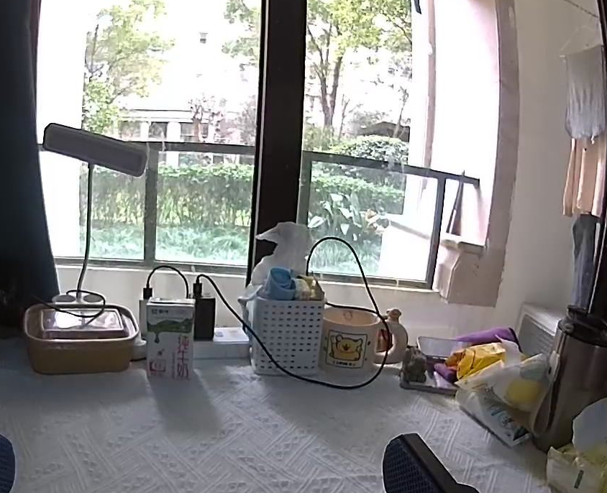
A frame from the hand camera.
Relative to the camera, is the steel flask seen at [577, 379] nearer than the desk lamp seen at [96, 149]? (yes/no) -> Yes
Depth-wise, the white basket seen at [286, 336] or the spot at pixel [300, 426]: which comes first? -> Should be the spot at pixel [300, 426].
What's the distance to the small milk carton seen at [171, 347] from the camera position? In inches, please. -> About 22.2 inches from the camera.
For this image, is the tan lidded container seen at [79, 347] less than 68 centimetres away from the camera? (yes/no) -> Yes
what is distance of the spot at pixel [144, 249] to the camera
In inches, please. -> Estimated at 82.2 inches.
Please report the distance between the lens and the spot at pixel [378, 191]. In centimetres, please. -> Close to 230.9 centimetres.
